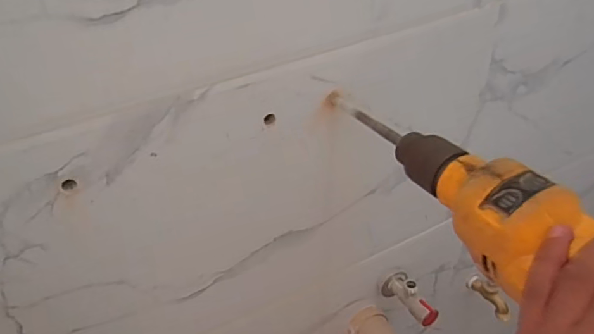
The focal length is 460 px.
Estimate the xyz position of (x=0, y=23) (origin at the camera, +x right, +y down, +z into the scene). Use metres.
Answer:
(-0.202, -0.098, 0.310)

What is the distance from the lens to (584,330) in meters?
0.205

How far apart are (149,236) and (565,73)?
1.898 ft

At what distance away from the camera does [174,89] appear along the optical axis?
38.6 centimetres

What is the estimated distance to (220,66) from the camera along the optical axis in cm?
39.8

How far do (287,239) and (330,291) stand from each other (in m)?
0.137

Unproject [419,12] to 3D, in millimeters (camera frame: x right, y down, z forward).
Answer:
(124, -157, 478)

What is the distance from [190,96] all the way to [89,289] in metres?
0.214

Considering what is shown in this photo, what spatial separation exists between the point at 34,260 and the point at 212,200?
0.166 metres

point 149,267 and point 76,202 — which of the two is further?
point 149,267

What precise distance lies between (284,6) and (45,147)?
0.229 metres

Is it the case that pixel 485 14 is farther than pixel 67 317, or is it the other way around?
pixel 485 14

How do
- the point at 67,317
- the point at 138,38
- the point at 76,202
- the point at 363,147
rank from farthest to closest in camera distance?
the point at 363,147 → the point at 67,317 → the point at 76,202 → the point at 138,38

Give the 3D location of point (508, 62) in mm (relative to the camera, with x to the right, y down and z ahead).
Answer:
(259, -128, 576)

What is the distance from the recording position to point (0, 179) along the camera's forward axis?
1.162 ft

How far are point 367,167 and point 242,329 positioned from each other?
0.279m

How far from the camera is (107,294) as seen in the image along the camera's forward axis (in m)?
0.453

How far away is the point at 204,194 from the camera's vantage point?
455 mm

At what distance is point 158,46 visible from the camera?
36.5cm

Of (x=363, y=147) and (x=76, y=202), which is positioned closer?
(x=76, y=202)

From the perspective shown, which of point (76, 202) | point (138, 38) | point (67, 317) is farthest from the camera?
point (67, 317)

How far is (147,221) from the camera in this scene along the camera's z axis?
43.6cm

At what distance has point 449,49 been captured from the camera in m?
0.524
